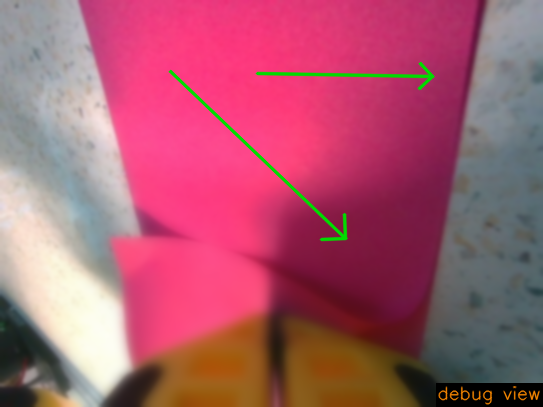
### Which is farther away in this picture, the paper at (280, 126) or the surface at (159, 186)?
surface at (159, 186)

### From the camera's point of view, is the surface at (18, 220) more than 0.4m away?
no

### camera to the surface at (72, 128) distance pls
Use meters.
0.125

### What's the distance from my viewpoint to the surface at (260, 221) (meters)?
0.084

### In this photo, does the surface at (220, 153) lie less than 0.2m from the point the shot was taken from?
yes

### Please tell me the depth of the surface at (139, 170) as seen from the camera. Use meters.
0.107

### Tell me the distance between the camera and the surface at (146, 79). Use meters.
0.089

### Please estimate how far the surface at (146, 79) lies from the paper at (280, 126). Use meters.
0.044

